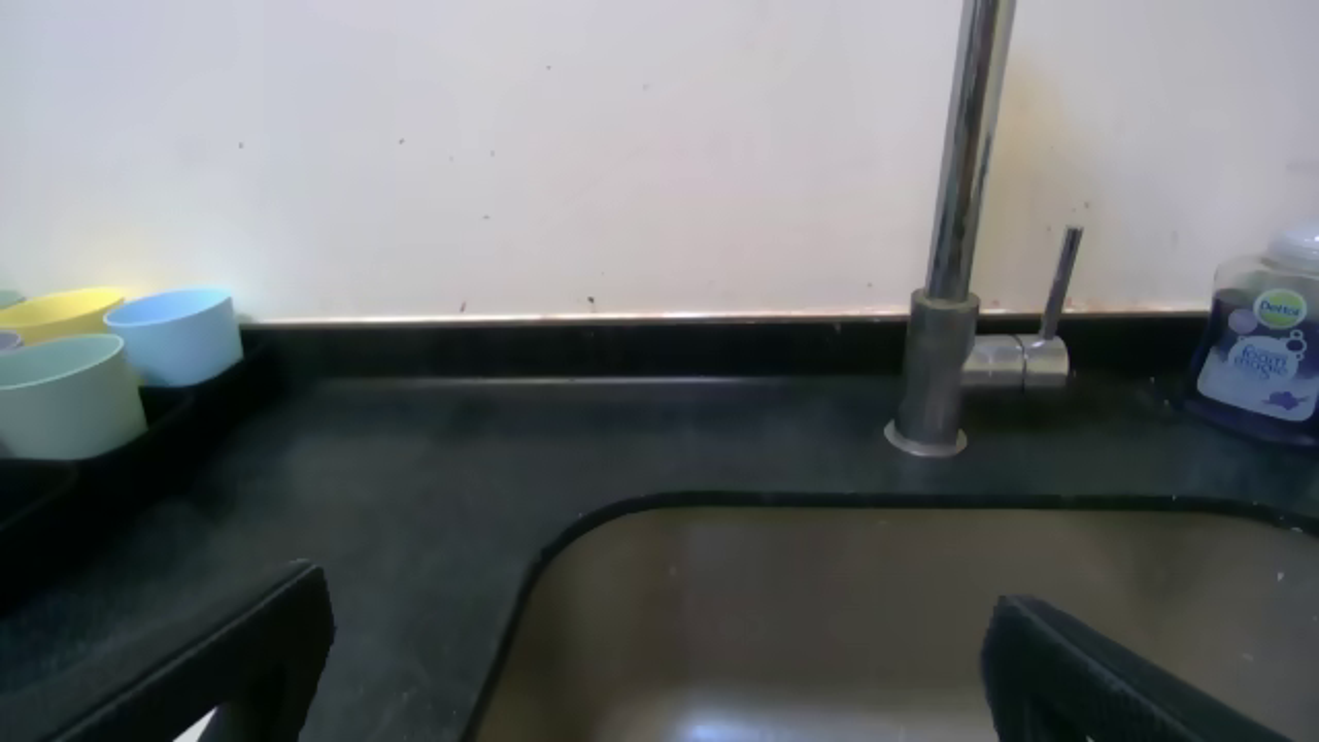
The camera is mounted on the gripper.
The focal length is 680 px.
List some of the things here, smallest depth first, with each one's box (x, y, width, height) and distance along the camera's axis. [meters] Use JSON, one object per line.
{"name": "metal sink", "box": [474, 509, 845, 233], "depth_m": 0.317}
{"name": "black tray", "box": [0, 342, 280, 268], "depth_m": 0.350}
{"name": "light green cup", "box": [0, 334, 146, 126], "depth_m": 0.383}
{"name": "chrome faucet", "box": [884, 0, 198, 456], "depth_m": 0.398}
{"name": "purple soap bottle", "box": [1185, 221, 134, 226], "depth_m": 0.429}
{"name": "light blue cup", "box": [105, 289, 138, 98], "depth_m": 0.461}
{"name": "yellow cup", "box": [0, 286, 124, 60], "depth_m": 0.499}

